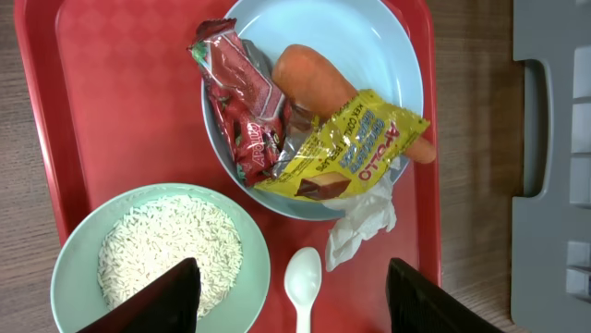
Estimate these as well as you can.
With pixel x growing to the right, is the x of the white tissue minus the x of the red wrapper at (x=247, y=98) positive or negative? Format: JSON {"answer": "positive"}
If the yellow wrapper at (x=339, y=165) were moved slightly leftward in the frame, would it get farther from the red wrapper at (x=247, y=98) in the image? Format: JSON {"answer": "no"}
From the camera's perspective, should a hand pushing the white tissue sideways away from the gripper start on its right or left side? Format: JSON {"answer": "left"}
